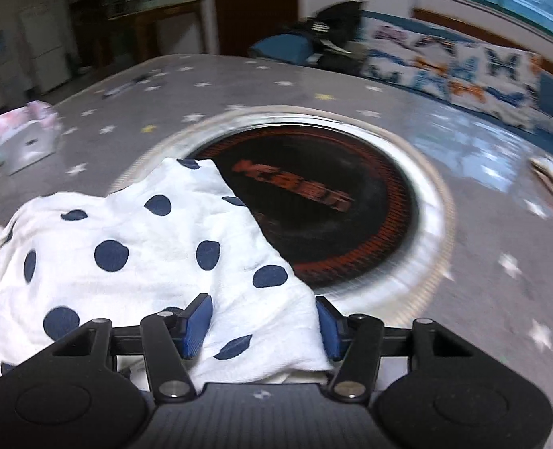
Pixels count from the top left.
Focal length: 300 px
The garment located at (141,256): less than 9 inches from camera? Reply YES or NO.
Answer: YES
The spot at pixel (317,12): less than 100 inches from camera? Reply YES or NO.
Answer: YES
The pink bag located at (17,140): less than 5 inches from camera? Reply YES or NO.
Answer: NO
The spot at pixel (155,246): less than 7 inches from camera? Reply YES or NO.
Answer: YES
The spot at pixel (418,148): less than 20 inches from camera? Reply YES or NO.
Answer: YES
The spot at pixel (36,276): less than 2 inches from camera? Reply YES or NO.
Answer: NO
